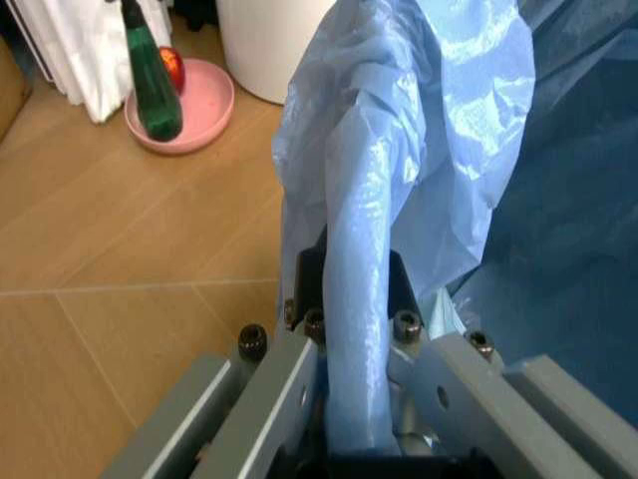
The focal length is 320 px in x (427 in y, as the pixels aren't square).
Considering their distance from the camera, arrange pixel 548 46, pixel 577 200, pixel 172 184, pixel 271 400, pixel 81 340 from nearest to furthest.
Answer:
pixel 271 400, pixel 548 46, pixel 577 200, pixel 81 340, pixel 172 184

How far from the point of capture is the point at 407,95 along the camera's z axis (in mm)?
102

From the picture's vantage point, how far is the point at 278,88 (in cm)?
66.0

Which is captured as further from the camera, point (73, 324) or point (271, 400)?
point (73, 324)

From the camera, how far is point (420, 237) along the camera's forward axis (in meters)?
0.146

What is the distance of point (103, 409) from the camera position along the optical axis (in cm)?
40.4

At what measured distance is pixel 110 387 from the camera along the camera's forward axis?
1.367 ft

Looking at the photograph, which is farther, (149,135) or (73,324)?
(149,135)

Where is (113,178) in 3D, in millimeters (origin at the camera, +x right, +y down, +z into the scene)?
(-361, -86, 572)

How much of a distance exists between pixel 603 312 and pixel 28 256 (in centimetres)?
68.9

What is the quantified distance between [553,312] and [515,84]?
0.146 meters

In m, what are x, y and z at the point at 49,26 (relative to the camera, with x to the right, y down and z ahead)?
(-0.449, -0.273, 0.540)

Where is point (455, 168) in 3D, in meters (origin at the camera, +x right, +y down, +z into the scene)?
(0.054, -0.021, 0.123)

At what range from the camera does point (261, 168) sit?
60.5 cm

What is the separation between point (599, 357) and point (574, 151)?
0.097 m

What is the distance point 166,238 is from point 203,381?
0.494m

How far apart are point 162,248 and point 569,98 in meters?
0.517

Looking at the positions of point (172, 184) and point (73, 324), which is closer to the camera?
point (73, 324)

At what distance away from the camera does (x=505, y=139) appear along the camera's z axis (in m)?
0.127

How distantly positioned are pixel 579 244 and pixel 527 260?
32 millimetres

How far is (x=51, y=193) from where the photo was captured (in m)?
0.550

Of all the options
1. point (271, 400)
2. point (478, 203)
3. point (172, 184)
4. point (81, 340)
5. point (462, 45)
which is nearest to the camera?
point (271, 400)

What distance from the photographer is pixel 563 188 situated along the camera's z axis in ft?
0.631
